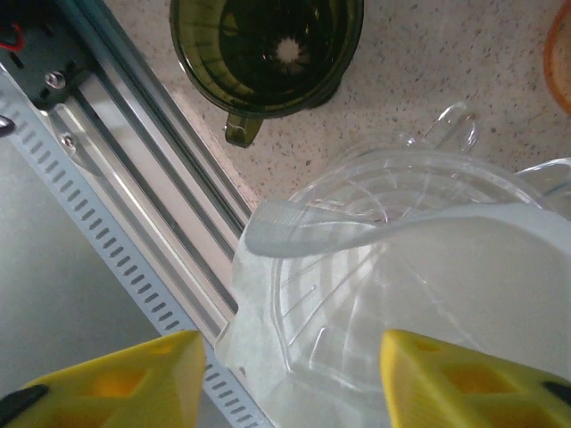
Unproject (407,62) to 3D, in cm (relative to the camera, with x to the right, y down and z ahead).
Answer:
(8.7, -11.2, 25.2)

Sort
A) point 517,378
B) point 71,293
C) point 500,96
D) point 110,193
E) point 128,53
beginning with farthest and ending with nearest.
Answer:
point 71,293
point 110,193
point 128,53
point 500,96
point 517,378

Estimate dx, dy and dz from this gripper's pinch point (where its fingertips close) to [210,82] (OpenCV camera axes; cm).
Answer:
(-4.6, -11.4, 11.0)

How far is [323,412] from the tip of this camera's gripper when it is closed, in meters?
0.05

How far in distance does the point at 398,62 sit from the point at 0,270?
1.411 feet

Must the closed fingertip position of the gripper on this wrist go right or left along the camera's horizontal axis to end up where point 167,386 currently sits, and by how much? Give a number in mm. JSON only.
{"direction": "left", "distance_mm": 25}

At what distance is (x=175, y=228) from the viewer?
31.5 centimetres

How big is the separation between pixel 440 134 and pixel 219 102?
0.541 feet

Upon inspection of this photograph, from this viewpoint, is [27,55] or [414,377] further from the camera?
[27,55]

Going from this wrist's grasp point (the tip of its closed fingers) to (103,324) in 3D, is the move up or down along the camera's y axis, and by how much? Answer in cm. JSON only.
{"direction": "down", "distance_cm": 7.5}

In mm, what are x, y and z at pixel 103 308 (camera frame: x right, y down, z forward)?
(-186, 93, 352)

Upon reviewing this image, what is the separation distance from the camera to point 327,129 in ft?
0.89

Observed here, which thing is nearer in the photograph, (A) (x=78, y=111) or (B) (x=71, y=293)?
(A) (x=78, y=111)

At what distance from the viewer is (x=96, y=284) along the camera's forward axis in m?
0.35

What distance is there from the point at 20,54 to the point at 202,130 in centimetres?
16.3

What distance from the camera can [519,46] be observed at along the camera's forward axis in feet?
0.78

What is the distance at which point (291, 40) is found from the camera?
0.26m

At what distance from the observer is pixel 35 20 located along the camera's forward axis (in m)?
0.28

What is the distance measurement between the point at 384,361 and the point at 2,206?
1.328 feet

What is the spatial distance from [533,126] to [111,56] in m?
0.33

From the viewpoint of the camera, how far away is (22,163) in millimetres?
330

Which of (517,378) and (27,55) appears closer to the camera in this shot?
(517,378)

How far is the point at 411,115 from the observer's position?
25.9 cm

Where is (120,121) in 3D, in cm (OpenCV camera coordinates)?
(-14.4, -8.3, 30.1)

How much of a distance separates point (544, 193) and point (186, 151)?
28.2 centimetres

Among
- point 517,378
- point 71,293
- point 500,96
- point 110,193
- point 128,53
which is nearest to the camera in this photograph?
point 517,378

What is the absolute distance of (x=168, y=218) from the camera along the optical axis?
314mm
